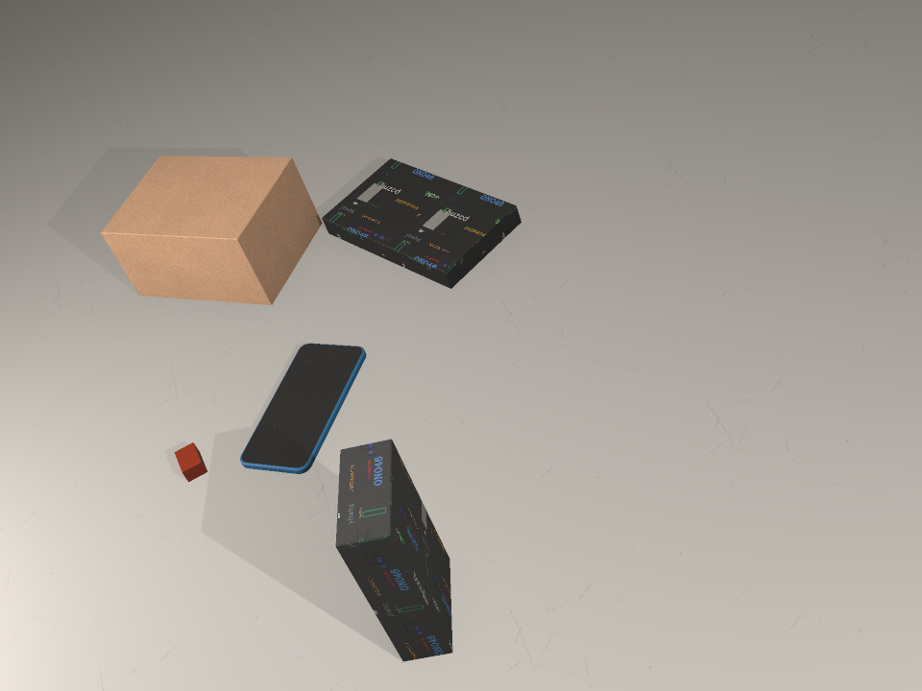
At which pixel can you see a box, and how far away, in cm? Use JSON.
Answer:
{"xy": [214, 228], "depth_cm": 128.3}

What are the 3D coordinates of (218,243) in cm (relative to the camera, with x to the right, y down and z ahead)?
(-24.6, -10.4, 127.6)

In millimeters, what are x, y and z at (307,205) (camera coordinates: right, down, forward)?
(-167, -153, 1372)

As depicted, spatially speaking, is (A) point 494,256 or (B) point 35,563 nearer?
(B) point 35,563

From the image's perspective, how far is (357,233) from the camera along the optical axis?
1.331 meters

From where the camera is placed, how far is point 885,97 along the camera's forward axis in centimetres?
128.8

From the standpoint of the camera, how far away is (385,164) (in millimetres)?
1405

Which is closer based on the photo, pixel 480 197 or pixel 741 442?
pixel 741 442

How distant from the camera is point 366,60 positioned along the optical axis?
1.621 metres

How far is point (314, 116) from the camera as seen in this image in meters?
1.562

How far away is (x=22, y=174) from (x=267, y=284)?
53.7 centimetres

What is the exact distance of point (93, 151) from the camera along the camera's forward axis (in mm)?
1651

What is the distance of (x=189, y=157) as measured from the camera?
1392mm

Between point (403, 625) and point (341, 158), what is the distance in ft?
2.291

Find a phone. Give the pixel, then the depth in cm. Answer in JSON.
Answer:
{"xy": [303, 408], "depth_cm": 119.1}

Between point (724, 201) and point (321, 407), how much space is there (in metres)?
0.446

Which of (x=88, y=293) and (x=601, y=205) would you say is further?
(x=88, y=293)

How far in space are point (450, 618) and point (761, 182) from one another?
0.552 meters

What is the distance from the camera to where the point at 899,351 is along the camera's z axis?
1.054m
